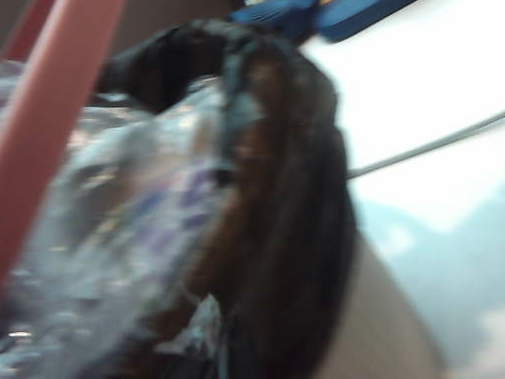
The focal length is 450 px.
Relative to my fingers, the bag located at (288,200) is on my right.
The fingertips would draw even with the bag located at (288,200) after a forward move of 0.05 m.
